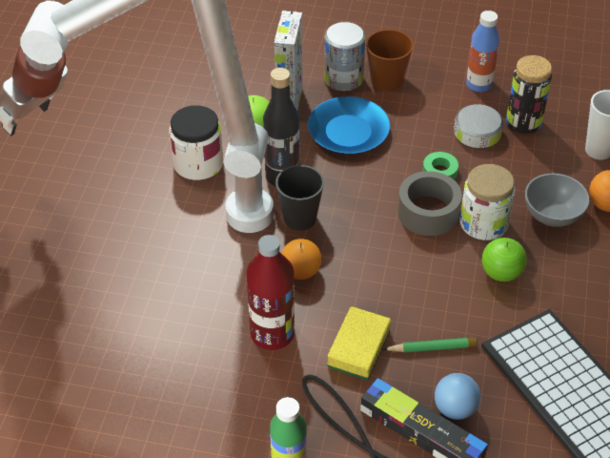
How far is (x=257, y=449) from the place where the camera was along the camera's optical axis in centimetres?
166.6

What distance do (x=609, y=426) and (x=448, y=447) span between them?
242 mm

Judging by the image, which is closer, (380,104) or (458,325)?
(458,325)

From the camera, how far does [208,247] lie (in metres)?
1.919

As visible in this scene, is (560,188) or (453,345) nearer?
(453,345)

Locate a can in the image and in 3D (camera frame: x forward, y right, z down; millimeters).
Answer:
[478, 126], at (2058, 308, -181)

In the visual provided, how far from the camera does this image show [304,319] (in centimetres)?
182.1

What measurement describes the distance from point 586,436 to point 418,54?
877mm

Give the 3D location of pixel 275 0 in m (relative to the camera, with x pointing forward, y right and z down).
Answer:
(2.354, -0.059, -0.462)

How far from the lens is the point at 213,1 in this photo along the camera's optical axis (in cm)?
161.1

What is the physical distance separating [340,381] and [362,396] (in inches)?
2.73

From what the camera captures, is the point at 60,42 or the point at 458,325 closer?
the point at 60,42

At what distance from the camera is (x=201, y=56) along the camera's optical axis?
223.9 cm

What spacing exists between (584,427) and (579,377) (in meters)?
0.086

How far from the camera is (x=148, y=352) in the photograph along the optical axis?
1.779 metres

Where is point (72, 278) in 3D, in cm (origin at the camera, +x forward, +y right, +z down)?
(187.6, -37.5, 7.9)

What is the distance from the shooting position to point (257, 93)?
2170 millimetres

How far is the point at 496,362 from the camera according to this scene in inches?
69.19
